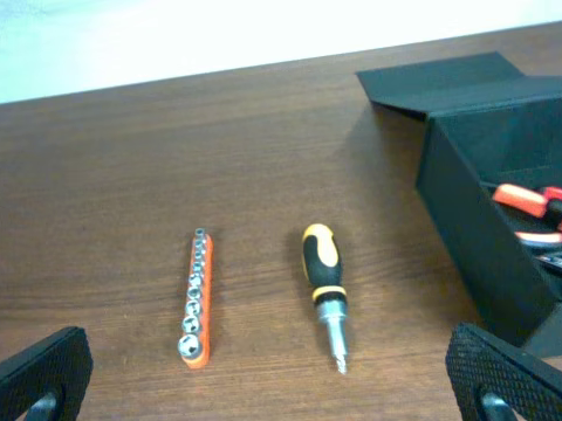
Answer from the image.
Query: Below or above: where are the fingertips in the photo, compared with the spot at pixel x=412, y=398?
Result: above
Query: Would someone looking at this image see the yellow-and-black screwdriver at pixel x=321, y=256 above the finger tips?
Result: yes
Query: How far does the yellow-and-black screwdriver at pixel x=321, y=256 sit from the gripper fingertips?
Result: ~20.5 cm
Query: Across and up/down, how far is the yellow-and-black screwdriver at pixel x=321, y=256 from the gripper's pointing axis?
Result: 4.0 cm right, 9.0 cm down
